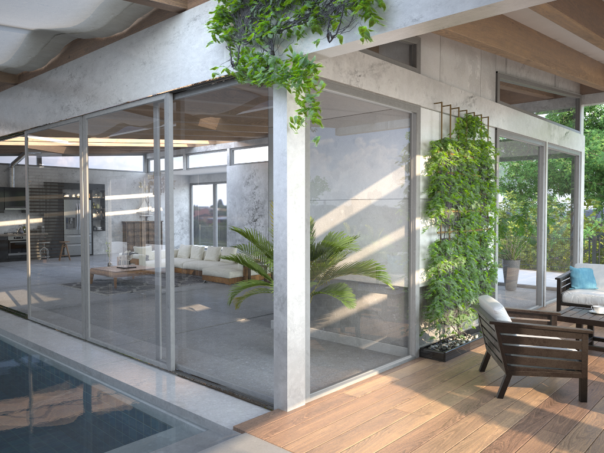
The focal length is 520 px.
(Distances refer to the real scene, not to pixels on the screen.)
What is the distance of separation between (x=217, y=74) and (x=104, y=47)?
2271 millimetres

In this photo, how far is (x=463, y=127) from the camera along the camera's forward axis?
616cm

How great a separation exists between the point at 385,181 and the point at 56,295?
4.65 m

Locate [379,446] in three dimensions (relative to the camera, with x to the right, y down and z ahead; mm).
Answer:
(514, 1457, 3468)

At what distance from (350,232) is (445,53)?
2.61 m

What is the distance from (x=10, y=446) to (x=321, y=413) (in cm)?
222

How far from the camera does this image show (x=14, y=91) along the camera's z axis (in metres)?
7.73

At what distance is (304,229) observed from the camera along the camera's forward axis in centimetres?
416

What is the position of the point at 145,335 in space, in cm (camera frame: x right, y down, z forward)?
(-163, 114, 546)

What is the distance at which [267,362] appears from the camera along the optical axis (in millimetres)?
4335

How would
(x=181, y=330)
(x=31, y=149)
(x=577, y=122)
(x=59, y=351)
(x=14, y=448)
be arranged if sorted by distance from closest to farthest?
(x=14, y=448) < (x=181, y=330) < (x=59, y=351) < (x=31, y=149) < (x=577, y=122)

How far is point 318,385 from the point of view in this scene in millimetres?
4412

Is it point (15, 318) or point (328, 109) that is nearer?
point (328, 109)

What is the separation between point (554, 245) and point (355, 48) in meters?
6.72

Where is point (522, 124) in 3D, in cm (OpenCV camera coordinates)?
(319, -148, 757)

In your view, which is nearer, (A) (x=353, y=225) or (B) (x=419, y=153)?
(A) (x=353, y=225)

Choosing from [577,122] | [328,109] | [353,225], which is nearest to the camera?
[328,109]

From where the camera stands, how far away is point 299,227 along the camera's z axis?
411 cm

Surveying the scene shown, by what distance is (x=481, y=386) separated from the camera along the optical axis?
4.65 meters

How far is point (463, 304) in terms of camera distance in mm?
5997

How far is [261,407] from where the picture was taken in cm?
423

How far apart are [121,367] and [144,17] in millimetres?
3560

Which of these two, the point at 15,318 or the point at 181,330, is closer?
the point at 181,330
